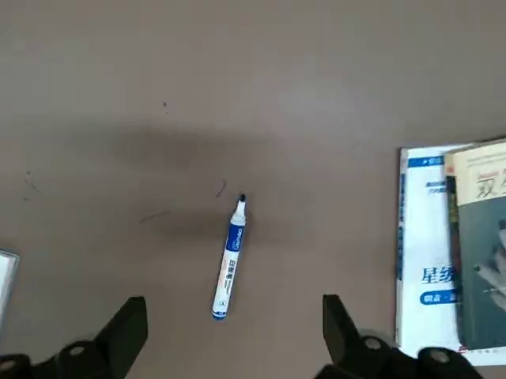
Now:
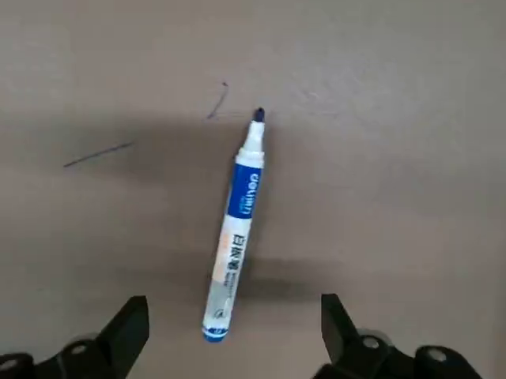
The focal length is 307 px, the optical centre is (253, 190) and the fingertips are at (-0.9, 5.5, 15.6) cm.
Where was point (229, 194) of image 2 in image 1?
[227, 239]
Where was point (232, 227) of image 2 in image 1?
[228, 256]
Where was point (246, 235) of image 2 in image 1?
[236, 260]
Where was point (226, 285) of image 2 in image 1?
[225, 287]
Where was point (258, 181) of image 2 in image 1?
[242, 232]
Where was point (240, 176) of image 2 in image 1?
[232, 230]
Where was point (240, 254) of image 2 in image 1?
[233, 271]
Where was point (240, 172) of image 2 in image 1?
[232, 228]
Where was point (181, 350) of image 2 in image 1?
[198, 325]
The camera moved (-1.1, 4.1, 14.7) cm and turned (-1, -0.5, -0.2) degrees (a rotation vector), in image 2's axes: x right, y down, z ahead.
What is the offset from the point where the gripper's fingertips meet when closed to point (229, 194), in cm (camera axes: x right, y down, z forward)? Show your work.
Match in image 1: (227, 239)
Lens distortion: small
Corrected for the turn = (227, 239) rotated by (1, 0.5, 0.2) degrees = (230, 233)
Parallax in y = 233 - 194 = 39 px
Pixels from centre = 233 - 190 = 43 px
Depth = (focal length * move down - pixels from centre * move ahead) / parallax = (307 * 4.1 - 43 * 14.7) / 39 = (1258.7 - 632.1) / 39 = 626.6 / 39 = 16.1 cm
Right of the camera = (x - centre x) * depth / focal length = (229 - 253) * 16.1 / 307 = -1.3 cm
Down from the camera = (y - centre y) * depth / focal length = (194 - 190) * 16.1 / 307 = 0.2 cm
From the fingertips = (right, down, depth) - fingertips = (-1.3, 0.2, 16.1) - (-0.9, 5.5, 15.6) = (-0.4, -5.3, 0.5) cm
Between the fingers? no
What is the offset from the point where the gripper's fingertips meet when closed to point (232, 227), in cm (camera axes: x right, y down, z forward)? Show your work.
Match in image 1: (228, 256)
Lens distortion: small
Corrected for the turn = (228, 256) rotated by (1, 0.5, 0.2) degrees = (231, 250)
Parallax in y = 250 - 227 = 23 px
Pixels from centre = 250 - 190 = 60 px
Depth = (focal length * move down - pixels from centre * move ahead) / parallax = (307 * 4.1 - 60 * 14.7) / 23 = (1258.7 - 882) / 23 = 376.7 / 23 = 16.4 cm
Right of the camera = (x - centre x) * depth / focal length = (232 - 253) * 16.4 / 307 = -1.1 cm
Down from the camera = (y - centre y) * depth / focal length = (227 - 190) * 16.4 / 307 = 2.0 cm
From the fingertips = (right, down, depth) - fingertips = (-1.1, 2.0, 16.4) - (-0.9, 5.5, 15.6) = (-0.2, -3.5, 0.8) cm
Between the fingers? no
